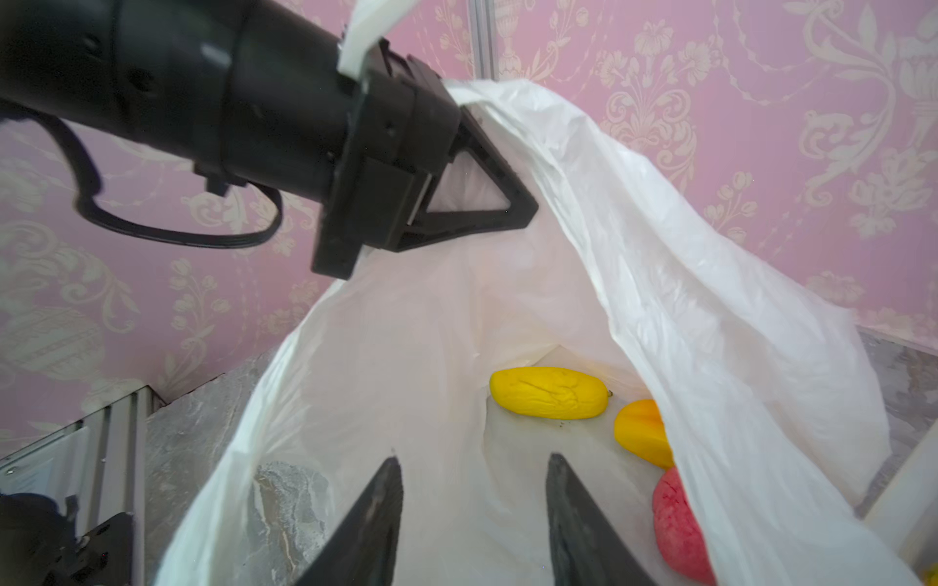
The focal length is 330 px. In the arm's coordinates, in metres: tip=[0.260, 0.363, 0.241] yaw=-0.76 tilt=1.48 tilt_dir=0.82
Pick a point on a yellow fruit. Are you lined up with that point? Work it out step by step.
Yellow fruit: at (555, 393)
Going straight down, the gripper lands: below the image
Error right in the image ≈ 0.068 m
Error up in the image ≈ 0.180 m
Image right, in the arm's axes = (cos(yaw), sin(yaw)) = (cos(-0.76), sin(-0.76)) = (0.725, -0.689)
Image up, in the arm's axes = (-sin(yaw), cos(yaw)) = (0.689, 0.725)
Move = error right * image right + error up * image up = 0.068 * (0.725, -0.689) + 0.180 * (0.689, 0.725) = (0.173, 0.084) m
New position = tip + move = (0.260, 0.363) + (0.173, 0.084) = (0.433, 0.447) m
Distance to move = sqrt(0.173^2 + 0.084^2) = 0.192 m
Lined up (within 0.02 m)? 0.192 >= 0.02, so no
